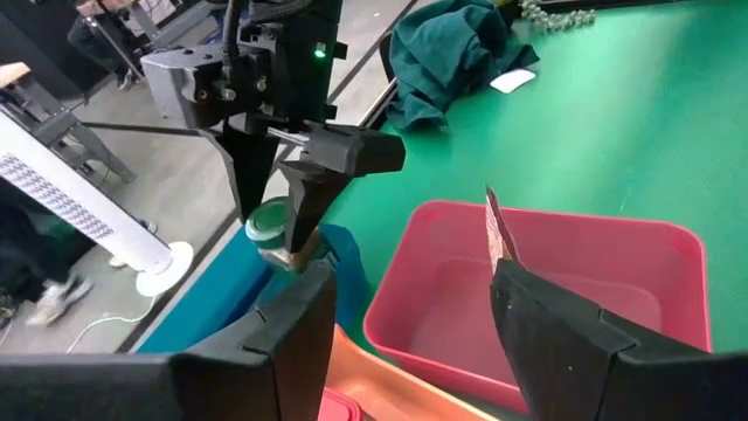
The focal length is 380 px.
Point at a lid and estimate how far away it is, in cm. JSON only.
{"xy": [263, 227], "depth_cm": 28.8}
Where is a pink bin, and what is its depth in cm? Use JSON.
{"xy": [627, 262], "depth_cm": 26.7}
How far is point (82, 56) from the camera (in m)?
3.836
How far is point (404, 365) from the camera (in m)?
0.252
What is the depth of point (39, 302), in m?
1.996
